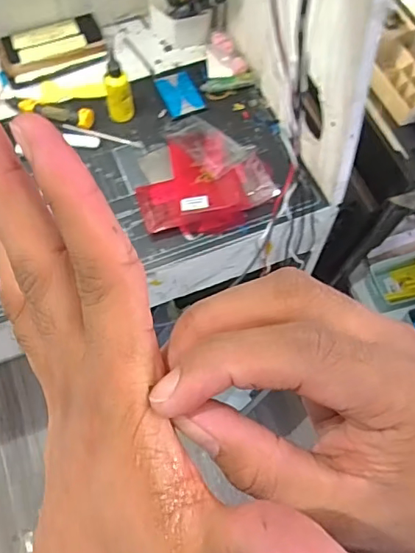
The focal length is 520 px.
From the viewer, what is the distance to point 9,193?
0.15 m

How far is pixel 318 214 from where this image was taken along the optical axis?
29.17 inches

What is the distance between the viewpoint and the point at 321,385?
15.2 centimetres

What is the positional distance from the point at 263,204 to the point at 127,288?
1.932 ft

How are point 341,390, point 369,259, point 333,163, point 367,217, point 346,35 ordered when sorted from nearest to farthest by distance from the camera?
point 341,390 → point 346,35 → point 333,163 → point 367,217 → point 369,259

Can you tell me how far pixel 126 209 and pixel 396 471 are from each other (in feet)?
2.02

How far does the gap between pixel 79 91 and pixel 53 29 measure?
0.347ft

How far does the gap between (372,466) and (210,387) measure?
63 millimetres

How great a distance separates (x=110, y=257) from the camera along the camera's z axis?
152mm

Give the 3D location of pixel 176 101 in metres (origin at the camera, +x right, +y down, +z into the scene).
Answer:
(-0.048, -0.269, 0.802)

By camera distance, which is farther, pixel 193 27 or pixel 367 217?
pixel 367 217

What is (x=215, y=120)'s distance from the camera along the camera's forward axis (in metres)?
0.79

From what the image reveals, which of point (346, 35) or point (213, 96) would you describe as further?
point (213, 96)

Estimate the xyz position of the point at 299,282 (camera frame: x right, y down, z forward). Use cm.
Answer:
(3.0, 0.2, 16.7)

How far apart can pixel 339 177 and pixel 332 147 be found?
44mm

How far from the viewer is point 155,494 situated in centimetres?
15.2

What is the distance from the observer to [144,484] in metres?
0.15

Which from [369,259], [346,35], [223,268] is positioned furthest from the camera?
[369,259]

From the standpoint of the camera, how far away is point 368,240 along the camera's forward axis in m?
0.99

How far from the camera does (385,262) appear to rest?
1.20 metres

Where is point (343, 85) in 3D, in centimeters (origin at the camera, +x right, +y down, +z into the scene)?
(15.6, -22.0, 61.0)

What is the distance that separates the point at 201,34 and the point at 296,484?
0.82 meters

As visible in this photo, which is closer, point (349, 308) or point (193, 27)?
point (349, 308)
